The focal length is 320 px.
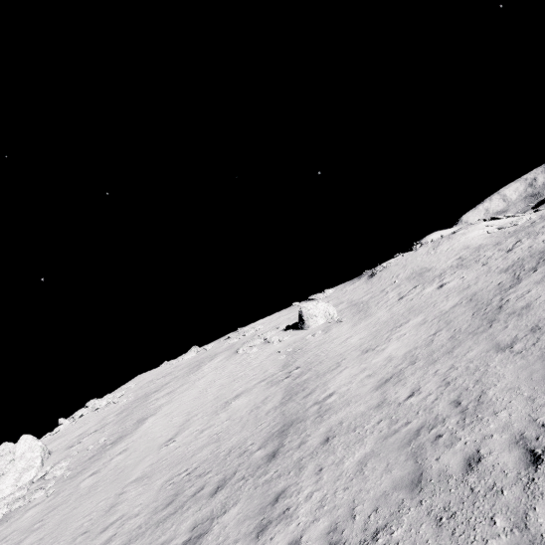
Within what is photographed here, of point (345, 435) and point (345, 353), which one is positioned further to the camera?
point (345, 353)

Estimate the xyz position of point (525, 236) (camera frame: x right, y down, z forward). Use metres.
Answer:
(19.36, -2.73, 23.75)

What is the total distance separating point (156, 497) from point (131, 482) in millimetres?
3207

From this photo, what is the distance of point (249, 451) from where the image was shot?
1243 cm

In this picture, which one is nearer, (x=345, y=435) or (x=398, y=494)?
(x=398, y=494)

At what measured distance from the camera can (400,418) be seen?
30.3ft

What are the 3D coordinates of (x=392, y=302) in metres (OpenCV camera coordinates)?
(9.11, 2.33, 23.95)

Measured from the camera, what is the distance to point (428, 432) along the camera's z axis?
25.9 ft

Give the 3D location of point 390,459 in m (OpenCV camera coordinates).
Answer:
(2.85, 4.52, 7.71)

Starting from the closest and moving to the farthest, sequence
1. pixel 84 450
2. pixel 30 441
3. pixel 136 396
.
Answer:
1. pixel 84 450
2. pixel 30 441
3. pixel 136 396

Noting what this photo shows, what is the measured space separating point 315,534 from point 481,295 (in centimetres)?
1380

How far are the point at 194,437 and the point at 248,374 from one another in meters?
6.53

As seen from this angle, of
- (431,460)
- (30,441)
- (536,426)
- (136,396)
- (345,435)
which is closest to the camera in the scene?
(536,426)

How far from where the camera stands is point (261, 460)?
36.8 feet

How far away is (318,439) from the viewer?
34.8 feet

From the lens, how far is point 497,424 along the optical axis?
22.3 ft

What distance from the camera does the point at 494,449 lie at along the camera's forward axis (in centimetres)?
622

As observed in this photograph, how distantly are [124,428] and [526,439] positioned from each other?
2418cm

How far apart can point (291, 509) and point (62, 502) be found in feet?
49.1

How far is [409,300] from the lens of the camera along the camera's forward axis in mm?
22160

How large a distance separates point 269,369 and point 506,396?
1565 cm

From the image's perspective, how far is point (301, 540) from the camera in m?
6.87

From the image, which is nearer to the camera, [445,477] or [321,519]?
[445,477]
